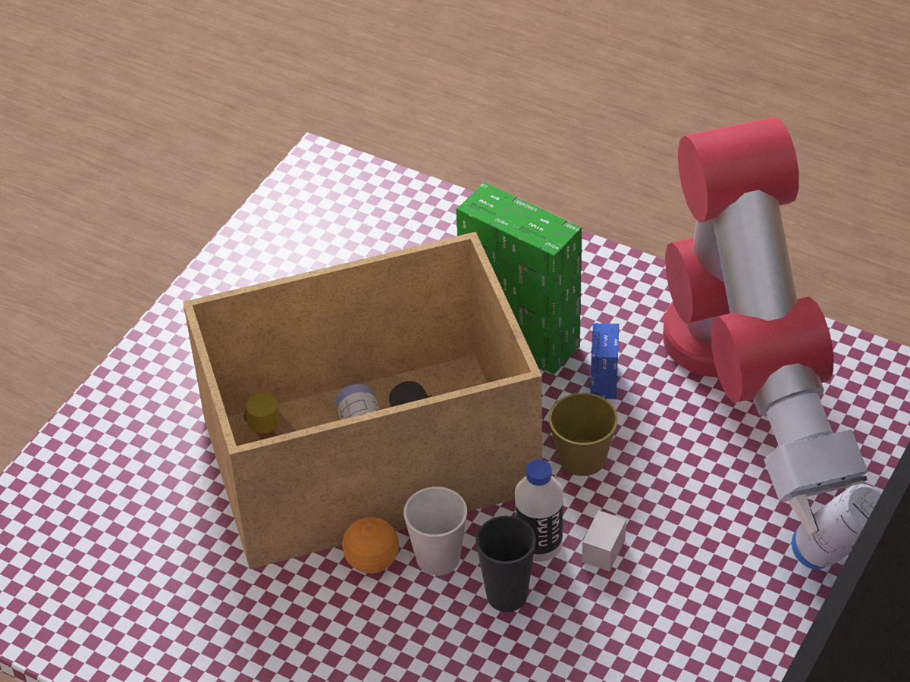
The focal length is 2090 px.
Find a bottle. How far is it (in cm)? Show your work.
Position in the image: (541, 508)
Endpoints: (515, 510), (562, 510)
Size in the image = 562 − 515 = 47 px
Physical size ≈ 5.6 cm
Distance from the camera = focal length × physical size ÷ size in the image = 2090 × 5.6 ÷ 47 = 249.0 cm
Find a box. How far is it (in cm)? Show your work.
Position in the image: (531, 268)
Endpoints: (491, 185), (579, 329)
Size in the image = √((579 − 491)² + (329 − 185)²) = 169 px
Physical size ≈ 23.2 cm
Distance from the camera = focal length × physical size ÷ size in the image = 2090 × 23.2 ÷ 169 = 286.9 cm
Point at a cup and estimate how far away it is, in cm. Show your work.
Position in the image: (582, 432)
Endpoints: (576, 393), (596, 471)
Size in the image = √((596 − 576)² + (471 − 393)²) = 81 px
Physical size ≈ 10.2 cm
Distance from the camera = focal length × physical size ÷ size in the image = 2090 × 10.2 ÷ 81 = 263.2 cm
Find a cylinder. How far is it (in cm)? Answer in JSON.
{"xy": [262, 413], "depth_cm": 260.6}
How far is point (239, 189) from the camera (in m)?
4.429
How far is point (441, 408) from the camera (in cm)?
246.3
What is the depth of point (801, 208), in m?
4.334
